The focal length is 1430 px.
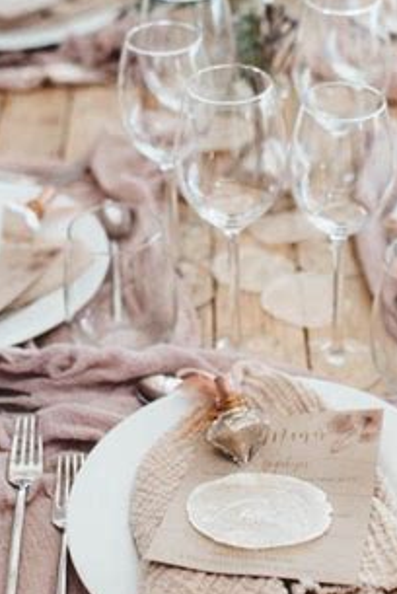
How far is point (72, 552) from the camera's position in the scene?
41.1 inches

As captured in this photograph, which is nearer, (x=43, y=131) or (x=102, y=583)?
(x=102, y=583)

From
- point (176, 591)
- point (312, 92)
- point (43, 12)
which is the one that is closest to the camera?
point (176, 591)

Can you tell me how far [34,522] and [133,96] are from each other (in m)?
0.48

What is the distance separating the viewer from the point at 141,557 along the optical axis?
3.40 feet

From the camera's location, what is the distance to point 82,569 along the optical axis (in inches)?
40.6

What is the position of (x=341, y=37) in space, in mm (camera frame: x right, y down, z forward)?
(152, -275, 1503)

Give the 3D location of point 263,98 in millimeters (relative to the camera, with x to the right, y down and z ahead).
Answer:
(57, -174, 1243)

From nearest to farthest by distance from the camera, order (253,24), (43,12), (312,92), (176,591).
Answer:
(176,591), (312,92), (253,24), (43,12)

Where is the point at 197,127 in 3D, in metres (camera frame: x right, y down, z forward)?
(0.00, -0.15, 1.23)

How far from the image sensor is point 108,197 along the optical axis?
152cm

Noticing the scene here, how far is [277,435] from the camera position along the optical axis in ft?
3.67

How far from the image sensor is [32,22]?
188 cm

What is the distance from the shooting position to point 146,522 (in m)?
1.05

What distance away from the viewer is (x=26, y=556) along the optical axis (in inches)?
42.5

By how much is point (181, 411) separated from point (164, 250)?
0.16m

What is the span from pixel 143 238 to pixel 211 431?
0.65 ft

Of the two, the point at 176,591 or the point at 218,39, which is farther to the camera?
the point at 218,39

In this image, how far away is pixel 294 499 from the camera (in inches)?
41.4

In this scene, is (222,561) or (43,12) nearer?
(222,561)

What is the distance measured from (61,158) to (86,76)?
0.66ft

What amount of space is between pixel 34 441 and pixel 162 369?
0.13m

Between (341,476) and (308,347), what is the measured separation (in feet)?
0.80
